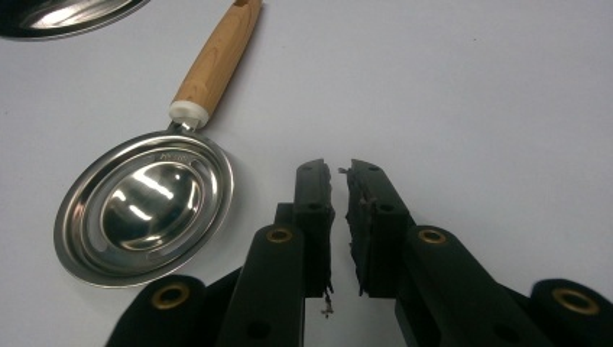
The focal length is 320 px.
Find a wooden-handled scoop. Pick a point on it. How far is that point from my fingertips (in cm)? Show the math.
Where the fingertips would meet: pixel (330, 191), depth: about 11.2 cm
Wooden-handled scoop: pixel (206, 83), depth: about 15.8 cm
Ahead = object depth - fingertip depth = 15.8 - 11.2 = 4.6 cm
Right of the fingertips: about -5.9 cm
Down from the fingertips: about -5.2 cm
Distance = sqrt(ahead^2 + right^2 + down^2) = sqrt(4.6^2 + (-5.9)^2 + (-5.2)^2) = 9.1 cm
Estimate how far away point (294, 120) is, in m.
0.167
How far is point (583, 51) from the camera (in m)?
0.185
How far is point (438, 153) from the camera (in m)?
0.152
